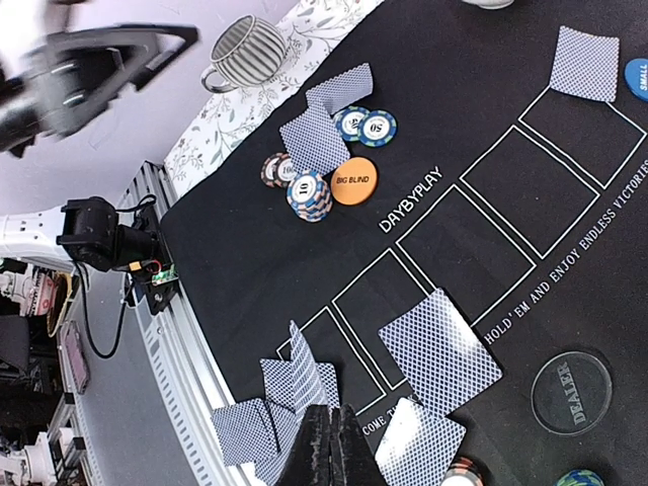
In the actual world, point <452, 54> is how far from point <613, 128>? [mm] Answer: 175 mm
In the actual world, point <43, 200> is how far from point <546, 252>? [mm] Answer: 776 mm
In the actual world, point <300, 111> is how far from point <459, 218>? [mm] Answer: 232 mm
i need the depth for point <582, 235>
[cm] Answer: 20.6 cm
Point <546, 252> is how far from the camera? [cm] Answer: 21.9 cm
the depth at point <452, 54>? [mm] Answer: 302 mm
